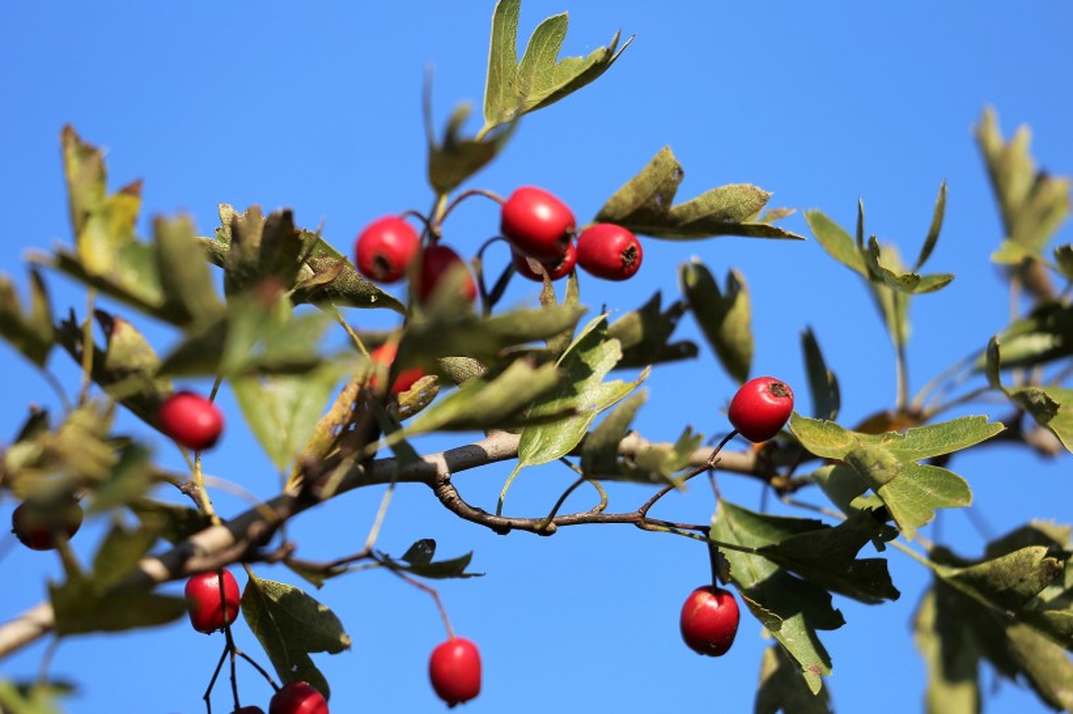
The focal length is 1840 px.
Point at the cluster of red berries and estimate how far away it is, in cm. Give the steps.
Pixel: (525, 238)
Opposite edges: (355, 254), (637, 241)
Size in the image = sqrt((637 - 355)**2 + (254 - 241)**2) = 282 px
Actual size ~ 4.0 cm
Depth = focal length * actual size / size in the image = 1840 * 4.0 / 282 = 26.1 cm
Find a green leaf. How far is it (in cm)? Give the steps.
Pixel: (690, 215)
Opposite edges: (611, 196), (802, 238)
Size in the image = sqrt((802 - 611)**2 + (238 - 196)**2) = 196 px
Actual size ~ 3.1 cm
Depth = focal length * actual size / size in the image = 1840 * 3.1 / 196 = 29.1 cm
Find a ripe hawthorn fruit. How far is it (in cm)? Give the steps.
Pixel: (537, 224)
Opposite edges: (509, 198), (564, 250)
Size in the image = sqrt((564 - 509)**2 + (250 - 198)**2) = 76 px
Actual size ~ 1.1 cm
Depth = focal length * actual size / size in the image = 1840 * 1.1 / 76 = 26.6 cm
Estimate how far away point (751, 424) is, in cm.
29.7
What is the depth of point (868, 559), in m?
0.305
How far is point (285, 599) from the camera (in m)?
0.300
